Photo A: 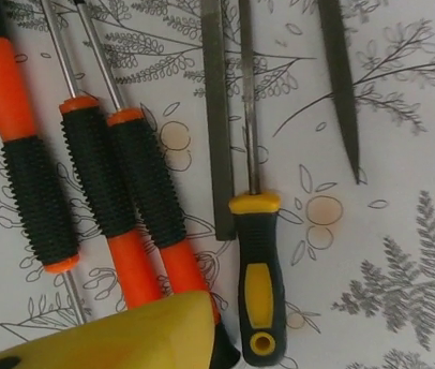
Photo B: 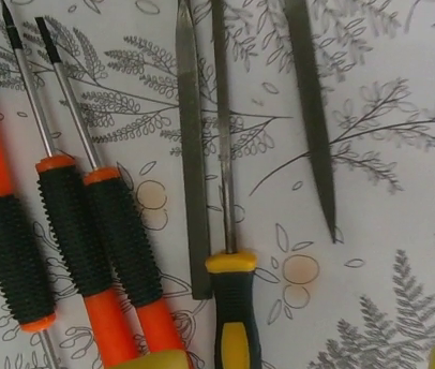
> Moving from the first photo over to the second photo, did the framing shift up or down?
Up.
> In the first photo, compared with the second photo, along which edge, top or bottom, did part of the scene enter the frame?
Bottom.
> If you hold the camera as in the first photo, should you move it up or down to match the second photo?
Up.
